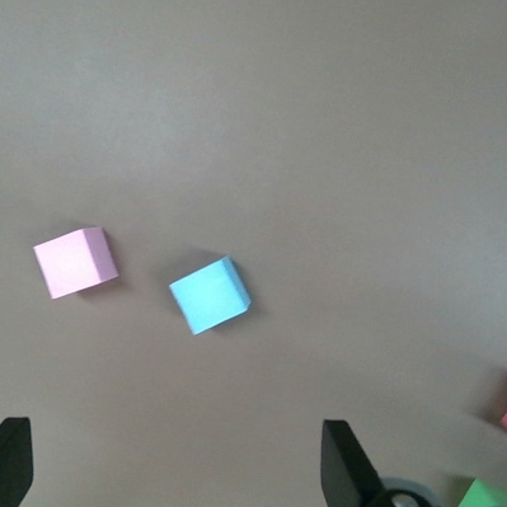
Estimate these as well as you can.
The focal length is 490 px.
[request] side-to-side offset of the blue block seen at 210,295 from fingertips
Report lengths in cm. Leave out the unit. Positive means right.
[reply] 1.3
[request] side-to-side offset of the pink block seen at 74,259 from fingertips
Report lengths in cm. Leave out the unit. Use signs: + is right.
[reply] -13.5
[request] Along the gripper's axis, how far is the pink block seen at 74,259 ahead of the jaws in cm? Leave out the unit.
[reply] 37.7
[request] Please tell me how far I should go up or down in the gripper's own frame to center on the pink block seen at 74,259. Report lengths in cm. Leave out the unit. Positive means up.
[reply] 3.2
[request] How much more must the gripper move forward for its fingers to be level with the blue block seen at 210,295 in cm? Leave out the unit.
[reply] 35.3
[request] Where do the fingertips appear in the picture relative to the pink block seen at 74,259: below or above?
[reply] below
